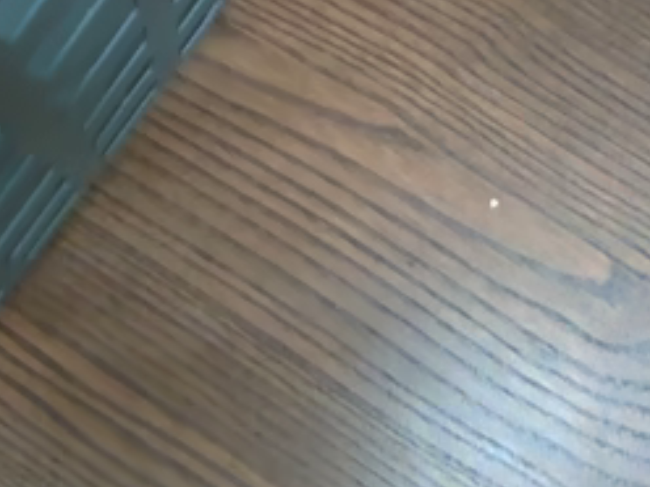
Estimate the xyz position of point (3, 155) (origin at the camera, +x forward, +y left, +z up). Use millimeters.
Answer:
(184, 71, 20)

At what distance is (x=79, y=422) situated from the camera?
0.275m

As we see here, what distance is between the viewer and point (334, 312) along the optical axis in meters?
0.284

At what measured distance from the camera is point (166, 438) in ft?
0.906

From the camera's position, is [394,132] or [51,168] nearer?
[51,168]

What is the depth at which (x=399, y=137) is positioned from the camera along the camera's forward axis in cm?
29.2

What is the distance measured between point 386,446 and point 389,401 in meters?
0.015

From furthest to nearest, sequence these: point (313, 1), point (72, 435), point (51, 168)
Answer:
point (313, 1) > point (72, 435) > point (51, 168)

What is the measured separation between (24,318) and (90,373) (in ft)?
0.096

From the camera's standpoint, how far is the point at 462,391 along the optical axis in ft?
0.928

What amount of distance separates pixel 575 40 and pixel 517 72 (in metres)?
0.022

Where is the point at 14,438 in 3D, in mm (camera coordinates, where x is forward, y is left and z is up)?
(273, 104, -65)

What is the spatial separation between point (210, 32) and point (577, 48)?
0.123 metres

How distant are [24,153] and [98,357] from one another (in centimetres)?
10.3

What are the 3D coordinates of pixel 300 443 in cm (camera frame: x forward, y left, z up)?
(27.8, 0.9, -6.6)

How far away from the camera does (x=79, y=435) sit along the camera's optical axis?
0.275m

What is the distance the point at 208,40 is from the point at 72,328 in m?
0.109

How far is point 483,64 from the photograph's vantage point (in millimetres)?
297

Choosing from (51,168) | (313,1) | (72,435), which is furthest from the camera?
(313,1)

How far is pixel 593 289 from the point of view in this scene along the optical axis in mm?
289

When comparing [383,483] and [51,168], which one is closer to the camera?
[51,168]

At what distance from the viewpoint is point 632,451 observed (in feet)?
0.930

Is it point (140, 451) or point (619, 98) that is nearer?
point (140, 451)
